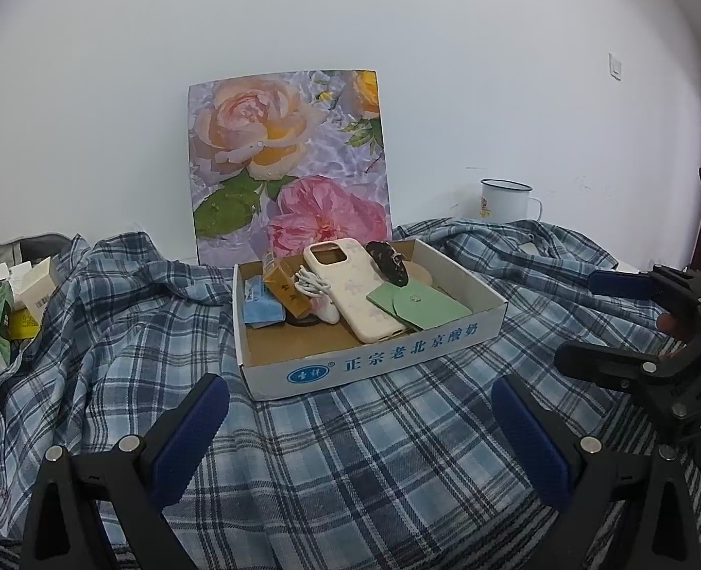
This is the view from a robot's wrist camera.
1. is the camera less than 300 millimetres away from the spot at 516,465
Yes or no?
yes
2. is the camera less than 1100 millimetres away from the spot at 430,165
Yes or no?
yes
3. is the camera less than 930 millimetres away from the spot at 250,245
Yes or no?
yes
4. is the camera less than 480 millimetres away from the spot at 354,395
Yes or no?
yes
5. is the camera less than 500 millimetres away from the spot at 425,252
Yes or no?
yes
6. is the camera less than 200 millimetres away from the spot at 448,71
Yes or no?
no
